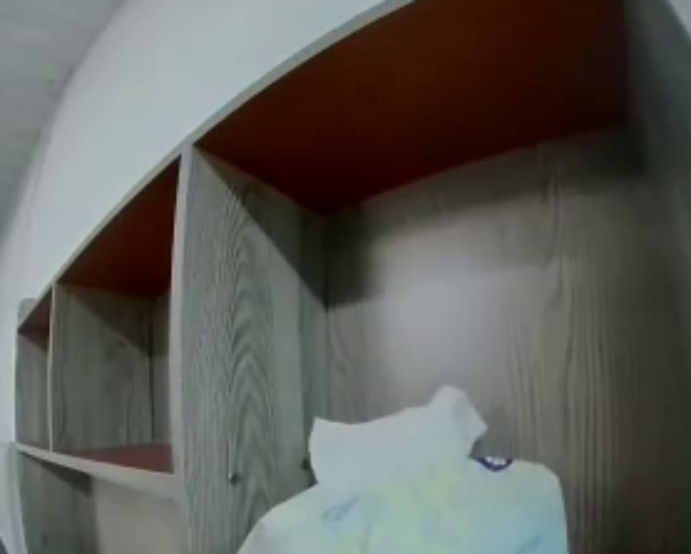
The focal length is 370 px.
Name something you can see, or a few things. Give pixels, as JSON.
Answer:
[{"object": "pack", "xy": [416, 500]}]

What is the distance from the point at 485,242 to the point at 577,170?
7.5cm

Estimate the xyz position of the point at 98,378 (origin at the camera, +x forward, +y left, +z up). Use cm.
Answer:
(40.3, 30.6, -10.8)

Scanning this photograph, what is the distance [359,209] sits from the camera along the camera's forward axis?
0.313 metres

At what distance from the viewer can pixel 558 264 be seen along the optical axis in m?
0.215

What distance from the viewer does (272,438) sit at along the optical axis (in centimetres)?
22.2

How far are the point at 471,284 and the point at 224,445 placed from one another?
0.185 meters

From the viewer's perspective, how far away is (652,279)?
0.180 m

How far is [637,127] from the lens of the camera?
7.40 inches

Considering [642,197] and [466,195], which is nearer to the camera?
[642,197]

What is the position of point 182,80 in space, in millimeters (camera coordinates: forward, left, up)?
(624, 271, 348)

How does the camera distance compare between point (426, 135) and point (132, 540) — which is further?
point (132, 540)

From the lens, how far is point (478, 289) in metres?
0.240

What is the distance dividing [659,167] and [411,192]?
6.50 inches

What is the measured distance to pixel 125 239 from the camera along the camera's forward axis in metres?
0.340

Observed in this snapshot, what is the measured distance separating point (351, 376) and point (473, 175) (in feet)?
0.558

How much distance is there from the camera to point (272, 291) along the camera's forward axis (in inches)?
10.32

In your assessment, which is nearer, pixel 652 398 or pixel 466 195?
pixel 652 398
